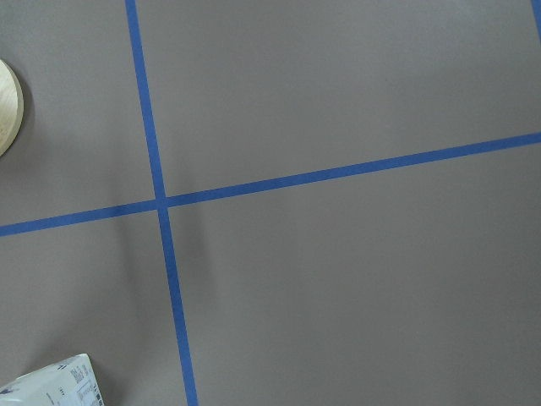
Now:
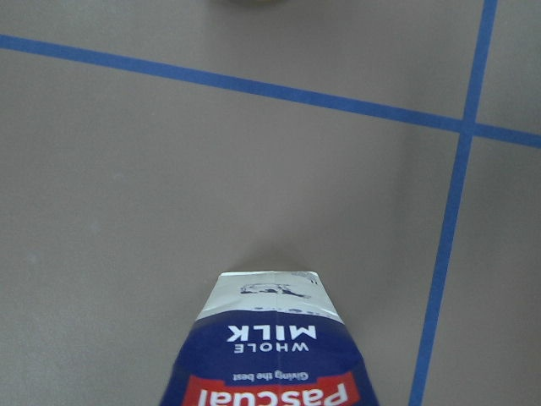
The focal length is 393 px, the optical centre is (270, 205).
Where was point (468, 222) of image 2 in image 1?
[187, 272]
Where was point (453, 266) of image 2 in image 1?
[187, 310]
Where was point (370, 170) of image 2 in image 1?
[100, 261]
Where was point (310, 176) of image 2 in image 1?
[57, 281]
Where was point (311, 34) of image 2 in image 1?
[24, 178]
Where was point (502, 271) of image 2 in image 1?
[226, 300]
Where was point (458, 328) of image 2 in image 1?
[209, 357]
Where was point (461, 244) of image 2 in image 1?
[187, 292]
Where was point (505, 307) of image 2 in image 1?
[239, 327]
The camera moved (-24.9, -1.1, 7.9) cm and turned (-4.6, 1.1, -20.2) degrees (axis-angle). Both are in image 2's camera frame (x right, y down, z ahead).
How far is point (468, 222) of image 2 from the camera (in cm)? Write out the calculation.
Same point in image 1: (187, 272)
Lens distortion: small
Corrected for the turn = (187, 272) rotated by (4.6, -1.1, 20.2) degrees = (167, 207)
Parallax in x = 167 - 468 = -301 px
Pixels from centre = 167 - 270 = -103 px
Depth = (focal length * move right - pixels from centre * move ahead) / parallax = (393 * (-24.9) - (-103) * 7.9) / (-301) = (-9785.7 - (-813.7)) / (-301) = -8972 / (-301) = 29.8 cm
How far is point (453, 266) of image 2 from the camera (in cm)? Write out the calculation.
Same point in image 1: (187, 310)
Lens distortion: small
Corrected for the turn = (187, 310) rotated by (4.6, -1.1, 20.2) degrees = (155, 242)
Parallax in x = 155 - 453 = -298 px
Pixels from centre = 155 - 270 = -115 px
Depth = (focal length * move right - pixels from centre * move ahead) / parallax = (393 * (-24.9) - (-115) * 7.9) / (-298) = (-9785.7 - (-908.5)) / (-298) = -8877.2 / (-298) = 29.8 cm
